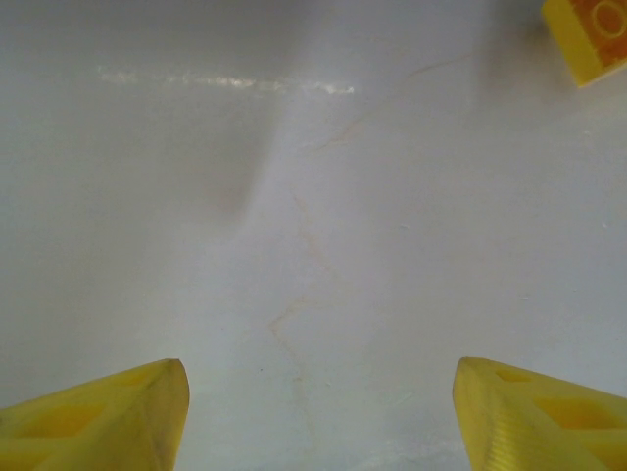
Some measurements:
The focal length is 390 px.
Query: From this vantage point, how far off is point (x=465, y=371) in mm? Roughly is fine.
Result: 87 millimeters
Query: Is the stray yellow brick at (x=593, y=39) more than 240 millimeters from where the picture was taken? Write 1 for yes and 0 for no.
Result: 0
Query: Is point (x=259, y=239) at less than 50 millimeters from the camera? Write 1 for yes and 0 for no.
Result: 0
